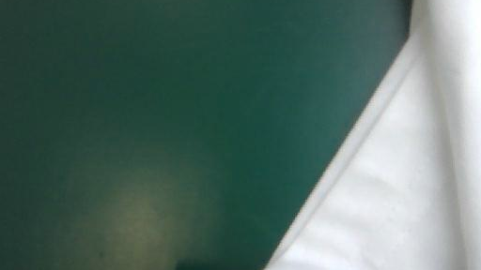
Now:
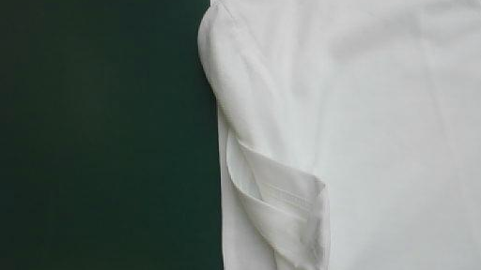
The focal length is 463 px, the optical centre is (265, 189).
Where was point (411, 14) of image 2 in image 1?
out of view
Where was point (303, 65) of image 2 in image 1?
out of view
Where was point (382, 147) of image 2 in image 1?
out of view
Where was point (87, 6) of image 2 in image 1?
out of view
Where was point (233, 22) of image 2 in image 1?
out of view
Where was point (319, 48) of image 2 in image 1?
out of view
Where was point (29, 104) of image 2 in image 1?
out of view
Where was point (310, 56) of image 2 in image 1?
out of view
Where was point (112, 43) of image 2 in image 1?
out of view
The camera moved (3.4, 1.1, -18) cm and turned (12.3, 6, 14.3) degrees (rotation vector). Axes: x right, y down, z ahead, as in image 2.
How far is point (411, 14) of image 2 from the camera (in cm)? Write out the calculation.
In image 1: out of view, so can't triangulate
Estimated depth ~ 33.2 cm
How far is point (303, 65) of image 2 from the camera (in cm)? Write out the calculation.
In image 1: out of view, so can't triangulate
Estimated depth ~ 32.8 cm
